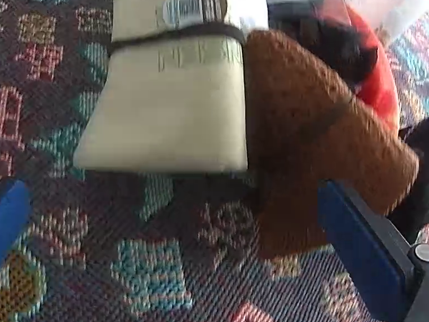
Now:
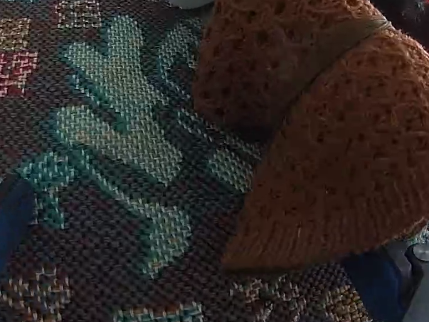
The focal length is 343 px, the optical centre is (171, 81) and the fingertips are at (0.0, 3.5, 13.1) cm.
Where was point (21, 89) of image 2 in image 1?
[51, 74]
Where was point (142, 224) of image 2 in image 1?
[140, 181]
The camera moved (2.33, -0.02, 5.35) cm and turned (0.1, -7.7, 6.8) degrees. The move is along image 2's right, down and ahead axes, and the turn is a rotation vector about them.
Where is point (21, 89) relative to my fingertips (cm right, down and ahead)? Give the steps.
Match in image 1: (51, 74)
Lens distortion: large, but it has little effect on this depth
Corrected for the turn = (51, 74) rotated by (-0.1, 7.7, -6.8) degrees = (101, 86)
Shift in x = 101 − 21 = 80 px
Pixels from centre = 101 − 171 = -70 px
Depth = (focal length × move right − pixels from centre × move ahead) ÷ shift = (343 × 2.33 − (-70) × 5.35) ÷ 80 = (799.19 − (-374.5)) ÷ 80 = 1173.69 ÷ 80 = 14.7 cm
Right of the camera ≈ -6.9 cm
Down from the camera ≈ 0.4 cm
From the fingertips = (right, down, depth) − fingertips = (-6.9, 0.4, 14.7) − (0.0, 3.5, 13.1) = (-6.9, -3.1, 1.6) cm
Between the fingers? no
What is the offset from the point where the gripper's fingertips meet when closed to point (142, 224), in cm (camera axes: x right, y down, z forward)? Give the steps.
Match in image 1: (140, 181)
Lens distortion: large, but it has little effect on this depth
Corrected for the turn = (140, 181) rotated by (-0.1, 7.7, -6.8) degrees = (198, 182)
Shift in x = 198 − 142 = 56 px
Pixels from centre = 198 − 171 = 27 px
Depth = (focal length × move right − pixels from centre × move ahead) ÷ shift = (343 × 2.33 − 27 × 5.35) ÷ 56 = (799.19 − 144.45) ÷ 56 = 654.74 ÷ 56 = 11.7 cm
Right of the camera ≈ -1.1 cm
Down from the camera ≈ 5.2 cm
From the fingertips = (right, down, depth) − fingertips = (-1.1, 5.2, 11.7) − (0.0, 3.5, 13.1) = (-1.1, 1.7, -1.4) cm
Between the fingers? maybe
